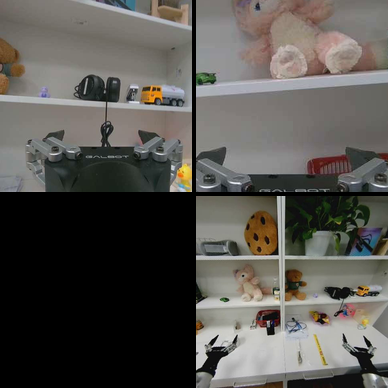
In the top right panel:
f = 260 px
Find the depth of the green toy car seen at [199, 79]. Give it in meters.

0.498m

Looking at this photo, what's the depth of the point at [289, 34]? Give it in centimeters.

56.1cm

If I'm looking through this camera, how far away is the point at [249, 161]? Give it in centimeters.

70.5cm

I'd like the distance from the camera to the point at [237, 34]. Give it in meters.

0.665m

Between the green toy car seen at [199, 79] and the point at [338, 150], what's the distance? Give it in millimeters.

422mm

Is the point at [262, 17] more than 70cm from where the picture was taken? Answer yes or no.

no

